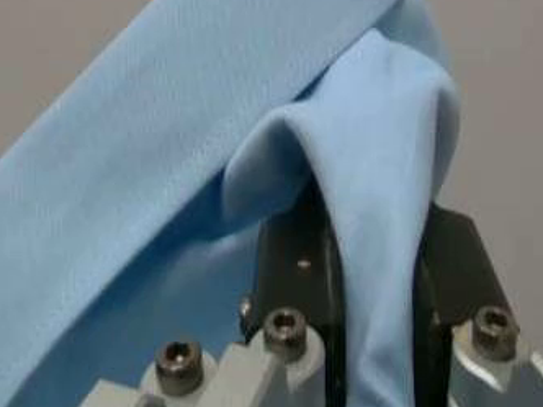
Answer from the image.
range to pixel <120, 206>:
130 mm
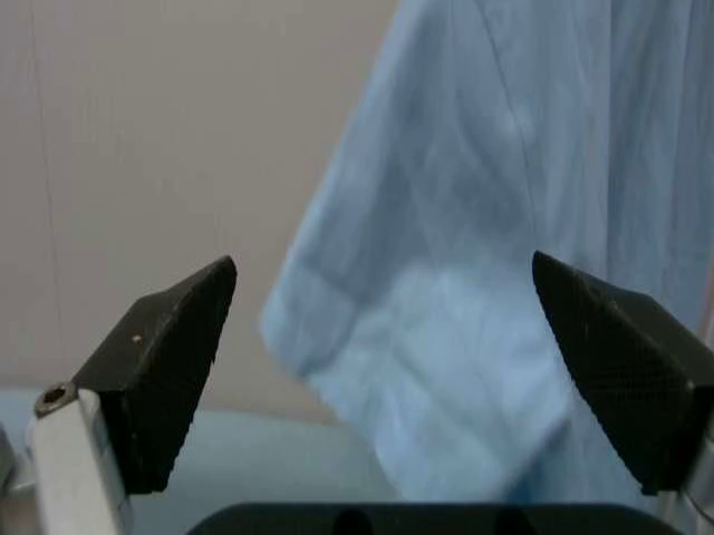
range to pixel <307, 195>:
547 mm
